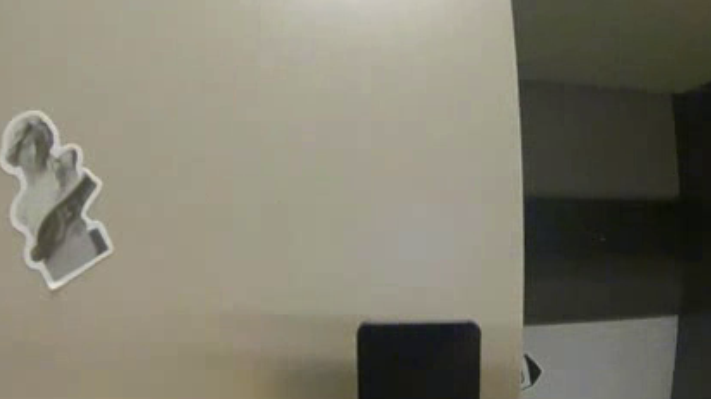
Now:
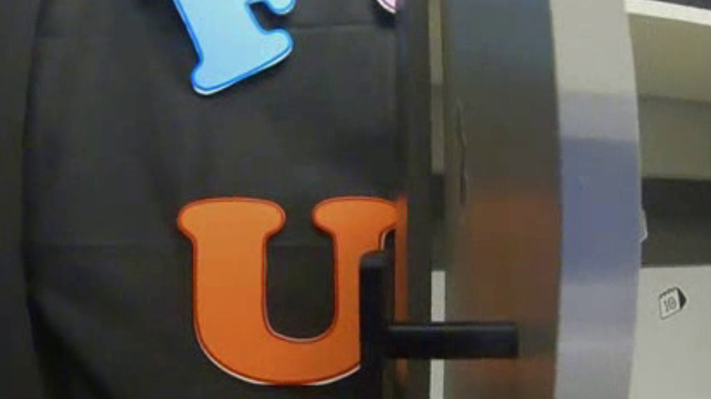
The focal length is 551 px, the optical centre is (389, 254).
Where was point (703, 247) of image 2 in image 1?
[580, 297]
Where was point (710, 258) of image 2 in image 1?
[590, 312]
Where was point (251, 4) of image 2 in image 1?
hidden
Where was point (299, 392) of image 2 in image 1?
out of view
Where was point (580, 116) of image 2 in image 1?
moved
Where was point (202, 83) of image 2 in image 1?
out of view
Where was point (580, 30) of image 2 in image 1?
moved
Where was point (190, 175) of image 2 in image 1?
out of view
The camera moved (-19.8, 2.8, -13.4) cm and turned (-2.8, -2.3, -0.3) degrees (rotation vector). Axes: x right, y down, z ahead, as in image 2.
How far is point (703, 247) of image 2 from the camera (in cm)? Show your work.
In image 1: (580, 297)
Lens distortion: too large to triangulate
Estimated depth ≈ 59.4 cm
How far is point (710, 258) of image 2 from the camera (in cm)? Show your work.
In image 1: (590, 312)
Lens distortion: too large to triangulate
Estimated depth ≈ 59.6 cm
